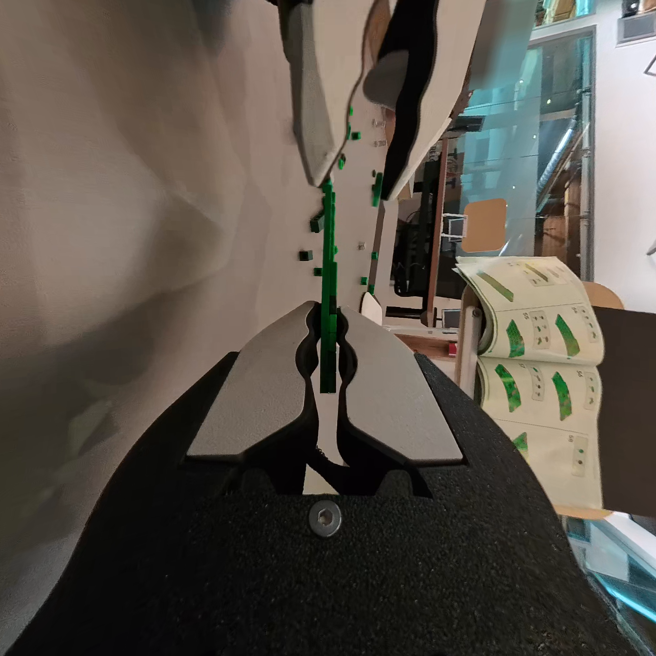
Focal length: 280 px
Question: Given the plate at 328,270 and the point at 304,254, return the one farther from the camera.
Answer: the point at 304,254

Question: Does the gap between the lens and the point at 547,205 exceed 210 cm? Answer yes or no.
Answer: yes

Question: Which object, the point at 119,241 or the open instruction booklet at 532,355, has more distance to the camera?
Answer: the open instruction booklet at 532,355

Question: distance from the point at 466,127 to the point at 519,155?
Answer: 144.7 cm

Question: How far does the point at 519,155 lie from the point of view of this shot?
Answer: 388.9 cm

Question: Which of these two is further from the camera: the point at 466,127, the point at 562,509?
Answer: the point at 466,127

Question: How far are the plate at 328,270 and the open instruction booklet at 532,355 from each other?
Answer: 39.5 cm

